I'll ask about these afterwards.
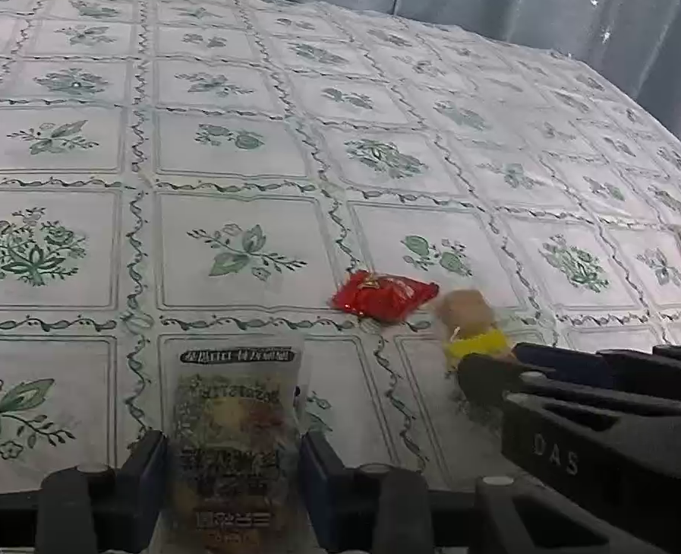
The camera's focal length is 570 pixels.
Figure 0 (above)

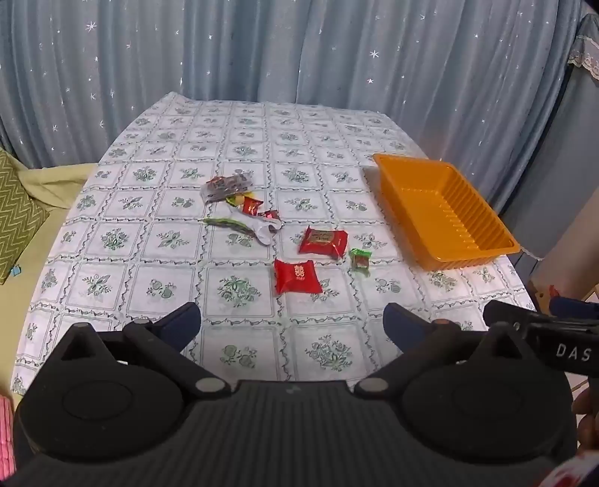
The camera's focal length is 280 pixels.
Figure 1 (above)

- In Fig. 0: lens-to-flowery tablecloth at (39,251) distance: 22.3 cm
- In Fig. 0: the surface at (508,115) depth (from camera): 47.9 cm
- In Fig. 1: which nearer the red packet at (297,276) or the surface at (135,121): the red packet at (297,276)
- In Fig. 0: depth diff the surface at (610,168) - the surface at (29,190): 21.8 cm
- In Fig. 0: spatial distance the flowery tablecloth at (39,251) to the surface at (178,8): 37.1 cm
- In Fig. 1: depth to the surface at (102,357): 6.4 cm
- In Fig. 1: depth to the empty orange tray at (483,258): 38.4 cm
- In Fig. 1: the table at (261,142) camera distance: 61.6 cm
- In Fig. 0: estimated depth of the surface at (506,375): 20.3 cm
